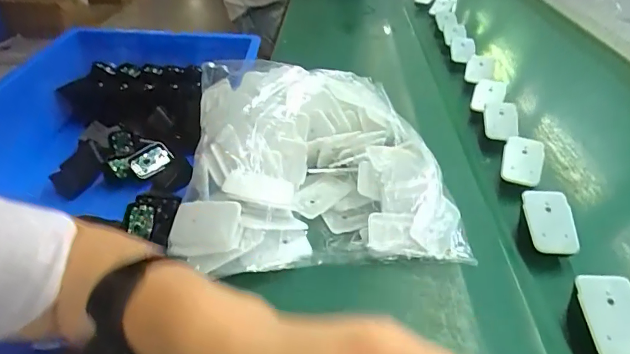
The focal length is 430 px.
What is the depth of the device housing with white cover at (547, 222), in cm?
42.7
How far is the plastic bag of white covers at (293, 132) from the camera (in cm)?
51.5
